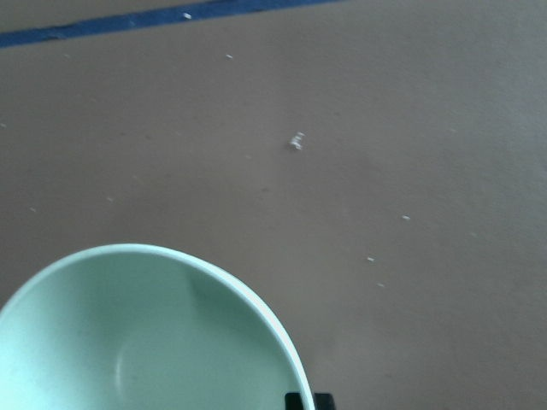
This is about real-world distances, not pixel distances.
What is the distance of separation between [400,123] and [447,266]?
0.077 meters

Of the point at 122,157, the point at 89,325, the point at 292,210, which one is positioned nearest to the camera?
the point at 89,325

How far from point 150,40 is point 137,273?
146 millimetres

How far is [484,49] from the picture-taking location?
19.7 cm

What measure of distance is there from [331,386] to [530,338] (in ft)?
0.330

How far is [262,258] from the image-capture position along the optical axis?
8.74 inches

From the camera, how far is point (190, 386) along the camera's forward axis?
0.193 metres

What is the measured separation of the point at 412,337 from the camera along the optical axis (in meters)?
0.202

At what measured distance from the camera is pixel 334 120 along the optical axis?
21.4 centimetres

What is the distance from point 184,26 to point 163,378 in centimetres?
19.7

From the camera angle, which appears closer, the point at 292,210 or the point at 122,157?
the point at 292,210

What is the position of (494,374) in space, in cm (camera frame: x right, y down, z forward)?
(10.7, 8.4, 19.2)

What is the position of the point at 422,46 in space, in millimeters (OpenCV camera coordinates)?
(76, -81, 204)

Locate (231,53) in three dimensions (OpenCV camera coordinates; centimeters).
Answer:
(-2.5, -8.7, 22.9)

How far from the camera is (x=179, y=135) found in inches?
9.30

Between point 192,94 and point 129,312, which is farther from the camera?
point 192,94

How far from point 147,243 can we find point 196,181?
4.9cm

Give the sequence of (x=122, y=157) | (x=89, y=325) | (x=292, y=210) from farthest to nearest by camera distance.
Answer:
(x=122, y=157), (x=292, y=210), (x=89, y=325)

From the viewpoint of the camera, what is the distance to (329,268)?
0.213 m

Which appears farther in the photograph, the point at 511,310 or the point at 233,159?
the point at 233,159

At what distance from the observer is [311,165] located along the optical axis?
0.711 ft

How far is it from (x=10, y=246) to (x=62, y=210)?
4.8 centimetres

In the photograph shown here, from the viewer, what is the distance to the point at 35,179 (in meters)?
0.261
